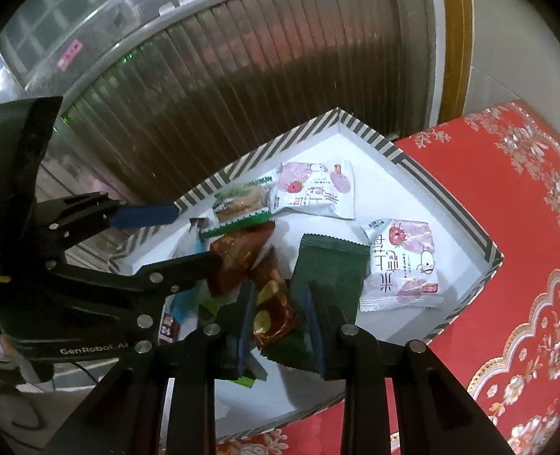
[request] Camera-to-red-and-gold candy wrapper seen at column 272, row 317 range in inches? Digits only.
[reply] 5.0
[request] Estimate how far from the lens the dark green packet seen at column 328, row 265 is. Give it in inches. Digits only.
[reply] 6.0
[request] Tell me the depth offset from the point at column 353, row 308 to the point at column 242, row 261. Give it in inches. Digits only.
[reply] 1.7
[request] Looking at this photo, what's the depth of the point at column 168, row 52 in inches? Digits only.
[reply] 8.5
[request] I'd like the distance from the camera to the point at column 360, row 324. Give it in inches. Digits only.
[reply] 5.9
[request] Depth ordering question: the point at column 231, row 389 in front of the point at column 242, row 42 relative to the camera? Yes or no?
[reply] yes
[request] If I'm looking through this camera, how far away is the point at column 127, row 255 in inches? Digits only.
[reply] 9.1
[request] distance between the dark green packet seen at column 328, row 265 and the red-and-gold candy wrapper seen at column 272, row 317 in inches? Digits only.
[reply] 2.1
